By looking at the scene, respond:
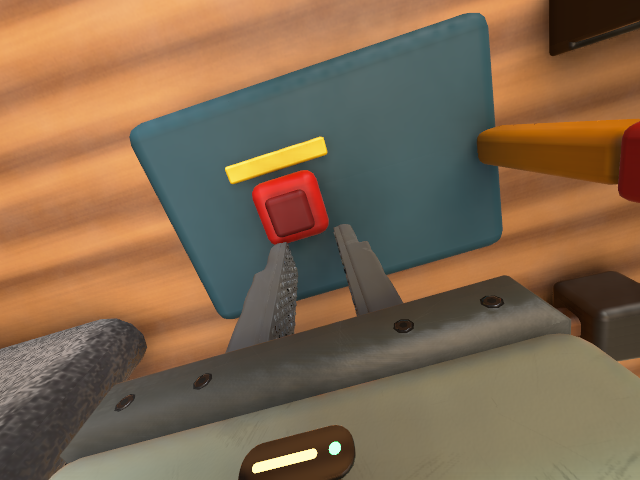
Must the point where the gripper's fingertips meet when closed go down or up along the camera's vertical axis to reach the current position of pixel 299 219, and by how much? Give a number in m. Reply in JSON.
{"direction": "up", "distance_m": 0.020}

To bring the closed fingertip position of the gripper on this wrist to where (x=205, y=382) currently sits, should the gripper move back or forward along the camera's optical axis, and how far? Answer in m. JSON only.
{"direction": "back", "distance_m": 0.118}

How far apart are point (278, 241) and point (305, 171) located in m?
0.049

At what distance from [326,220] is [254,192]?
5.0 cm

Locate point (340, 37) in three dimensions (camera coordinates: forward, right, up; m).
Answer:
(0.241, 0.017, 0.173)

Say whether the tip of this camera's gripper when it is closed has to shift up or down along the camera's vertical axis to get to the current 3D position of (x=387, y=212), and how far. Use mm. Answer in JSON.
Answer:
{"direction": "up", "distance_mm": 27}

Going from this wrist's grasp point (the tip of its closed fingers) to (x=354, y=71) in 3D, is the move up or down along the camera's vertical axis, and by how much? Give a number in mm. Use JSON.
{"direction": "up", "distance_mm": 109}

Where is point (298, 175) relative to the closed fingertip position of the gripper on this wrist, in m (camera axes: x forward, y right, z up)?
(-0.008, -0.010, 0.047)

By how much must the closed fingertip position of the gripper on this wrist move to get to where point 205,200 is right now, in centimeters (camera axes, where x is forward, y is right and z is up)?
(0.9, -7.6, 3.4)

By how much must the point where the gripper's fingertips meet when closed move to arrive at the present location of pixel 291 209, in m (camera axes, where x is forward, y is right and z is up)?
(-0.013, -0.014, 0.026)

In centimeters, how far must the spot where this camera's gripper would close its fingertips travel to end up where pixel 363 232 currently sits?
4.4

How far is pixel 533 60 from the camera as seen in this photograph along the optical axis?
254 millimetres

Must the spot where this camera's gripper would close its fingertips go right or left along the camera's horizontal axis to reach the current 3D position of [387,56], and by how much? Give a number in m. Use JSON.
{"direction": "right", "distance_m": 0.044}

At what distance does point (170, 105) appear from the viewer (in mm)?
253

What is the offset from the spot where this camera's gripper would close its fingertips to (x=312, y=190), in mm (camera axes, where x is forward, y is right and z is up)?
(-7, -2, 38)

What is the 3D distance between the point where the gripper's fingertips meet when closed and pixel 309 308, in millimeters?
167

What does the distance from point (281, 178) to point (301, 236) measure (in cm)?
4.0

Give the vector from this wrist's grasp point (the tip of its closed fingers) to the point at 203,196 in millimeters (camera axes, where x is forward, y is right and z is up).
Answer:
(8, -77, 37)

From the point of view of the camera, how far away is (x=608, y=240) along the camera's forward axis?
32.1 cm

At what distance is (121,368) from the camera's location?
0.296 m
